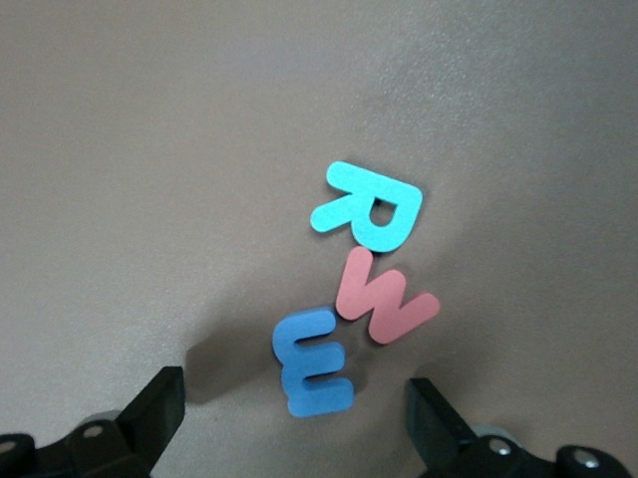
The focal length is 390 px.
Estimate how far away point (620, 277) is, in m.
0.130
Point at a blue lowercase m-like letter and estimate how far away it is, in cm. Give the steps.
Pixel: (320, 397)
Opposite edges: (299, 312), (324, 413)
Apparent size = sqrt((324 - 299)**2 + (413 - 312)**2) = 104 px
Real size ~ 3.7 cm
Distance from the camera = focal length * real size / apparent size = 390 * 3.7 / 104 = 13.9 cm
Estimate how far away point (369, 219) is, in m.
0.132
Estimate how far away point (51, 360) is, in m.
0.158
